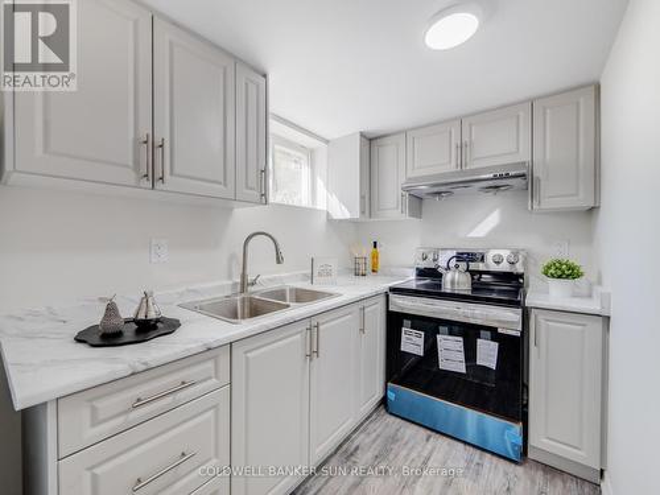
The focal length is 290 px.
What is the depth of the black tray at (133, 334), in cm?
96.6
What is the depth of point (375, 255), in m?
2.754
